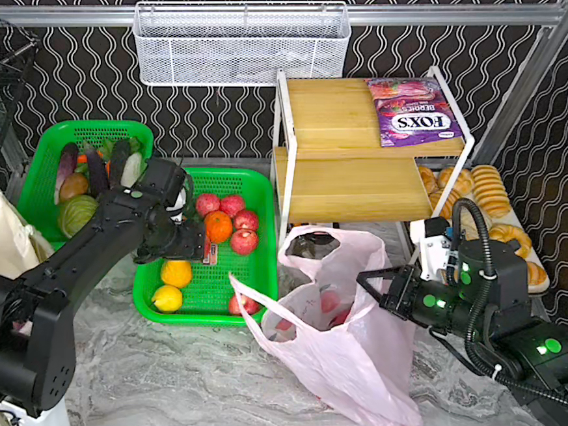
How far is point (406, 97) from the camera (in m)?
0.82
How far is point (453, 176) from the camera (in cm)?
82.4
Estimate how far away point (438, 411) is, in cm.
85.2
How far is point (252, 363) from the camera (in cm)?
90.7
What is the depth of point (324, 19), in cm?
93.3
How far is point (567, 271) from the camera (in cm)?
94.6
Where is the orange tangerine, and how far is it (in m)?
(219, 224), 1.030 m
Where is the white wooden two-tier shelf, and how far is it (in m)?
(346, 152), 0.790 m
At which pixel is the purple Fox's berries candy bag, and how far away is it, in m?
(410, 111), 0.798 m
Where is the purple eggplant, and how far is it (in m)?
(68, 162), 1.173 m
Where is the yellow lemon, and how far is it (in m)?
(167, 298), 0.929 m
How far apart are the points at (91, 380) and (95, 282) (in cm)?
39.1
